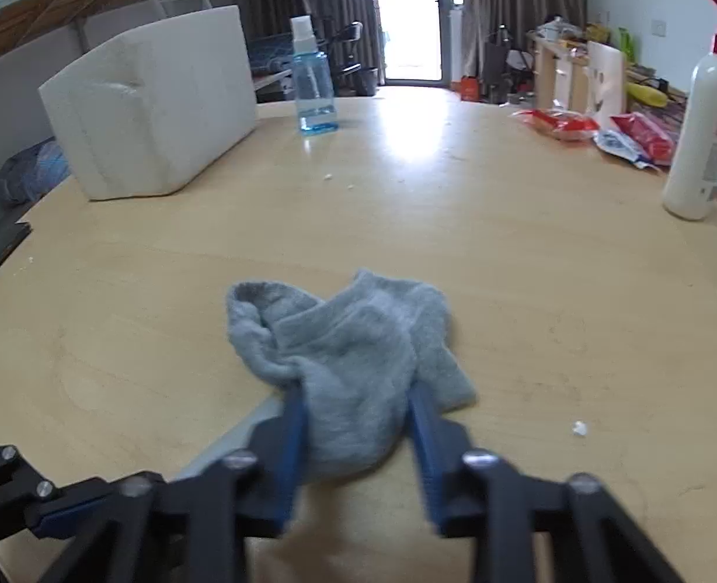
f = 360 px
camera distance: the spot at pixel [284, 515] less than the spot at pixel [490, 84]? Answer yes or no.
yes
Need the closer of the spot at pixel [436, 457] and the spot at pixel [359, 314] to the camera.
spot at pixel [436, 457]
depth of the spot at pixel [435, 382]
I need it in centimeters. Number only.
12.1
